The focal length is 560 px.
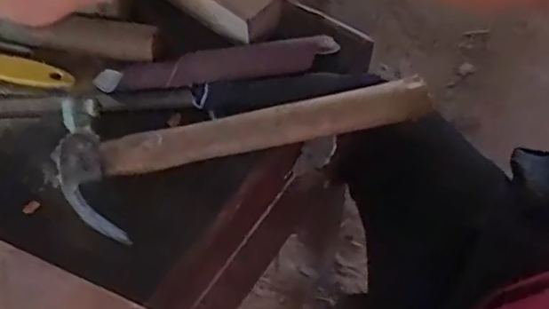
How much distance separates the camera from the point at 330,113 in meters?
0.42

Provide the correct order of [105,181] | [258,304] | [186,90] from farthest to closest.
[258,304]
[186,90]
[105,181]

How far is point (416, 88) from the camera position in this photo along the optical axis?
0.43 meters

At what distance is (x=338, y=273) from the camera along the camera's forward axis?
108.8 cm

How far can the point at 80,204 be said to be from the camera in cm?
37.8

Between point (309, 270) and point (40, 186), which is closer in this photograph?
point (40, 186)

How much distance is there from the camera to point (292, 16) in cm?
46.1

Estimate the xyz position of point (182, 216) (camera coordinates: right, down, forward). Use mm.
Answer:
(-67, 45, 406)

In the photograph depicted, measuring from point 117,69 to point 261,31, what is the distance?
0.392ft

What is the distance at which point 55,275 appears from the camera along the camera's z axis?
1.186 feet

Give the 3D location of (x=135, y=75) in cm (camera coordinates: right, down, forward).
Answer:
(-11.2, -6.4, 44.6)

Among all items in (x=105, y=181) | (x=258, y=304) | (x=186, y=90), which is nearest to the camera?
(x=105, y=181)

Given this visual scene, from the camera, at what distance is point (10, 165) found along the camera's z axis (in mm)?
423

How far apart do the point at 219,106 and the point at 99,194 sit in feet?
0.38

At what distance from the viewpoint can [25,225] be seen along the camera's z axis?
0.40 m

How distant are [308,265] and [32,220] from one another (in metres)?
0.73

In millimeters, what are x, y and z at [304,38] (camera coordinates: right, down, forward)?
(24, -94, 450)

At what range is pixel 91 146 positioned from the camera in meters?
0.40

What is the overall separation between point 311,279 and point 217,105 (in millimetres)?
708

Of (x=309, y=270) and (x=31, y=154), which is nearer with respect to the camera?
(x=31, y=154)

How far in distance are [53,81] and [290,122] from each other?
7.77 inches

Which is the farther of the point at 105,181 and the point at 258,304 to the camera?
the point at 258,304
